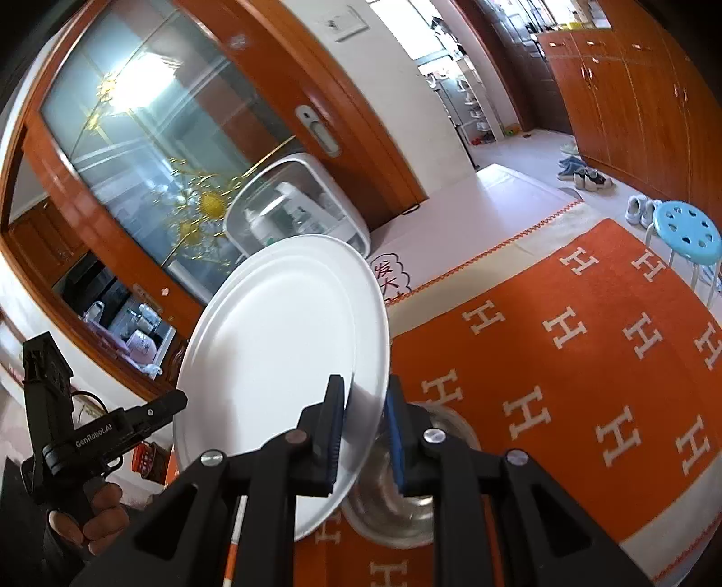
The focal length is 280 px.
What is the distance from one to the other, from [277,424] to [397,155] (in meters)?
0.650

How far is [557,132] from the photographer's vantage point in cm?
184.5

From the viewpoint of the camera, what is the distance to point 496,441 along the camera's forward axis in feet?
0.787

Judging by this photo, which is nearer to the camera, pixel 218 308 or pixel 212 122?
pixel 218 308

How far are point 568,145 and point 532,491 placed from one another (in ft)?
9.264

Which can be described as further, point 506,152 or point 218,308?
point 506,152

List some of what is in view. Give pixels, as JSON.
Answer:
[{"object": "glass door", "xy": [148, 136]}]

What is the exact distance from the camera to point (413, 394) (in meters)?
0.340

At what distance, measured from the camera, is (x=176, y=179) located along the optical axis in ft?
1.914

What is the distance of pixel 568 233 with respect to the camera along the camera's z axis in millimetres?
335

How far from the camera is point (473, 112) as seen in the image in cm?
231.9

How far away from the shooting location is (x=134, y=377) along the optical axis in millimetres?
1071

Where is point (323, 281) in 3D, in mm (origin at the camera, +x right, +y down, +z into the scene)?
(-25, -19, 176)

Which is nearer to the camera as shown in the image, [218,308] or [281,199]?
[218,308]

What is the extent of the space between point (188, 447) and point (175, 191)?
0.738 metres

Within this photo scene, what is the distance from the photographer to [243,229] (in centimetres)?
57.6

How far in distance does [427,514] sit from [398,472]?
0.745 ft

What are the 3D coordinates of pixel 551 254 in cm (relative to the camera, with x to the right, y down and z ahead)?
(28.3, -8.4, 33.6)
